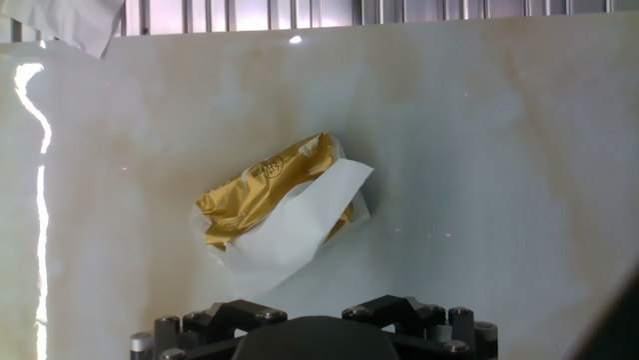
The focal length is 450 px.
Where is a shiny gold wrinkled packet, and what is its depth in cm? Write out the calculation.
Pixel: (236, 205)
Opposite edges: (211, 224), (328, 135)
Apparent size = sqrt((328 - 211)^2 + (224 - 135)^2) = 147 px
True size ≈ 13.2 cm
Distance from the camera = focal length * true size / apparent size = 450 * 13.2 / 147 = 40.4 cm
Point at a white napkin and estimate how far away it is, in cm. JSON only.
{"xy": [76, 20], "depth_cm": 41.9}
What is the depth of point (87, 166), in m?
0.422
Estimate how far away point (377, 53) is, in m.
0.429
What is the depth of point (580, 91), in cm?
43.4
